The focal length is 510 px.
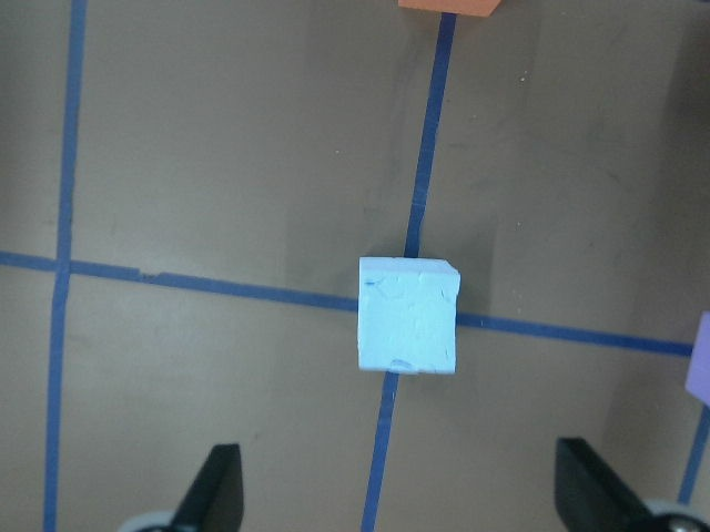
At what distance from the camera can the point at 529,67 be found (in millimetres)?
342

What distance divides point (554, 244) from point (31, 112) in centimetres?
37.2

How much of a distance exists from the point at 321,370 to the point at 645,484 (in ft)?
0.871

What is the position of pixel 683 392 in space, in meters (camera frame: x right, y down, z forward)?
(0.240, 0.097, 0.381)

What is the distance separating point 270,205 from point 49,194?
0.154 meters

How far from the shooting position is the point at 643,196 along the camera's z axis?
14.03 inches

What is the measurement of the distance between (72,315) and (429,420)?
10.75 inches

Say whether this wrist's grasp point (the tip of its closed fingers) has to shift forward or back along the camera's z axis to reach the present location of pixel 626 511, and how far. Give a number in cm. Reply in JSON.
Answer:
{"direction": "back", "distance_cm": 5.0}

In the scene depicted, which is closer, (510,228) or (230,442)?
(510,228)

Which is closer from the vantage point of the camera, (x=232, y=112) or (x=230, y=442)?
(x=232, y=112)

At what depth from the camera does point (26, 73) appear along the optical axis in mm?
343

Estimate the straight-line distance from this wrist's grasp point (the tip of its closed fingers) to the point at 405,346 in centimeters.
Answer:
15.7

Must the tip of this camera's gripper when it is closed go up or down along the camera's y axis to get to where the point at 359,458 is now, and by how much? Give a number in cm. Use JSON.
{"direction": "down", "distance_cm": 8.9}

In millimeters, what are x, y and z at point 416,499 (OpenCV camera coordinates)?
(42, 183, 396)

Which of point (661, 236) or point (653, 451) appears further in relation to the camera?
point (653, 451)

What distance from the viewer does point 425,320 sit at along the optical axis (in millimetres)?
313

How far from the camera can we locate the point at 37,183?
355mm

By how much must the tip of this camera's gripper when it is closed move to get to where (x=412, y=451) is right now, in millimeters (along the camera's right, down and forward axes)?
(27, 84, 230)

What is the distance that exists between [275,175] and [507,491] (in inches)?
11.64

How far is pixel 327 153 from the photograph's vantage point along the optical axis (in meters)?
0.351

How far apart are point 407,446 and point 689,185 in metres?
0.275

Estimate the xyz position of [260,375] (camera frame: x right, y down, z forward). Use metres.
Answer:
(-0.075, 0.083, 0.379)

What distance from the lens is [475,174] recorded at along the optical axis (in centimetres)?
35.4

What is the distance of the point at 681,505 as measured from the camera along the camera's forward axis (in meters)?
0.397

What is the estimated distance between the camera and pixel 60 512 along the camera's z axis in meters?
0.398
